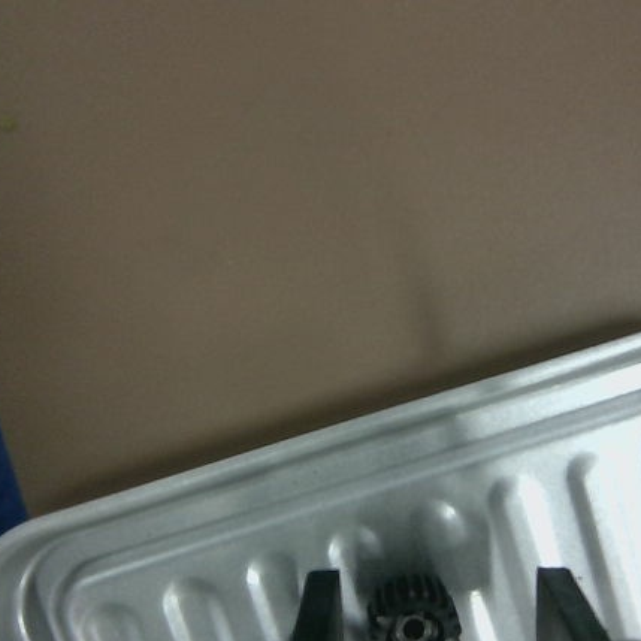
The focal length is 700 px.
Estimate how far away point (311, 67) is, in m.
0.162
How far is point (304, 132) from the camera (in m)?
0.163
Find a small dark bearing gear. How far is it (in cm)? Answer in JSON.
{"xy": [411, 613], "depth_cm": 15.8}
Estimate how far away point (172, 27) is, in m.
0.159
